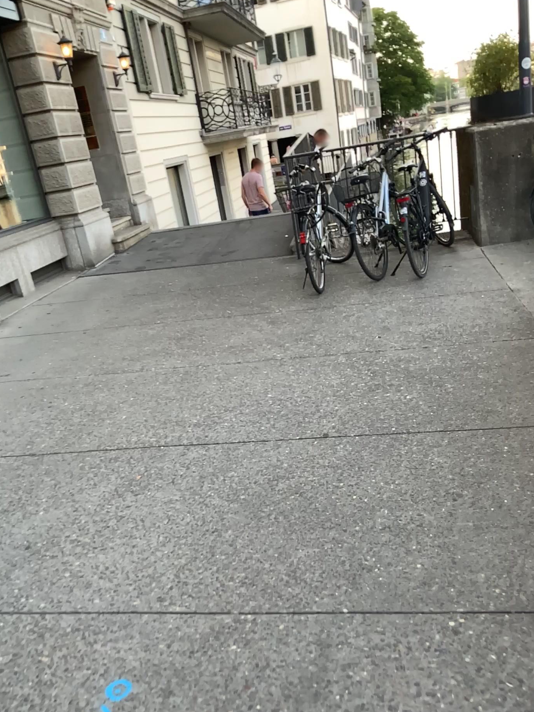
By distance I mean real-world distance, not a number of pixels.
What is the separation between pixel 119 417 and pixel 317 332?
5.23 feet

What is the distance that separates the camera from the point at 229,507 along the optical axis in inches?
99.1

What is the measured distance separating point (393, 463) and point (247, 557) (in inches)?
31.3

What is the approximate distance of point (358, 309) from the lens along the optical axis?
4.84 meters

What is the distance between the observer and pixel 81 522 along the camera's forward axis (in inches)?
101

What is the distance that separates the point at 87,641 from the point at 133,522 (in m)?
0.62

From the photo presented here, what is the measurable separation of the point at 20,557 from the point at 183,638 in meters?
0.88

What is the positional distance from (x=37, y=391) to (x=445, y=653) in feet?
10.7

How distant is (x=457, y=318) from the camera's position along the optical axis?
4.28 metres

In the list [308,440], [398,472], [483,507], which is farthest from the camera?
[308,440]

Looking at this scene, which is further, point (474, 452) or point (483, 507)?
point (474, 452)

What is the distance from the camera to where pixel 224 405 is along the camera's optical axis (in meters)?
3.49

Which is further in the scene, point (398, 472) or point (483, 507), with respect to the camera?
point (398, 472)

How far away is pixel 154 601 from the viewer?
6.76ft

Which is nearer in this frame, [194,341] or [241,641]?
[241,641]

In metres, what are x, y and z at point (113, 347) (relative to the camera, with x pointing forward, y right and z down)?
(4.83, -1.19, -0.07)

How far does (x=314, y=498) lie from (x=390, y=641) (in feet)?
2.58

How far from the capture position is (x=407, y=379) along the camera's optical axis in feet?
11.3

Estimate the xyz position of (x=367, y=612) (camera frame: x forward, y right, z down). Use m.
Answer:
(1.89, 0.31, 0.78)

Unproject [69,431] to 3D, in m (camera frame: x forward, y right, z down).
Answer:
(3.46, -1.10, 0.42)

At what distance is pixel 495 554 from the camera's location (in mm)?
2043

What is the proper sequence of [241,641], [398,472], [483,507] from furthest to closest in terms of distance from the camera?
[398,472]
[483,507]
[241,641]

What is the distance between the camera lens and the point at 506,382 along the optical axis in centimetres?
322
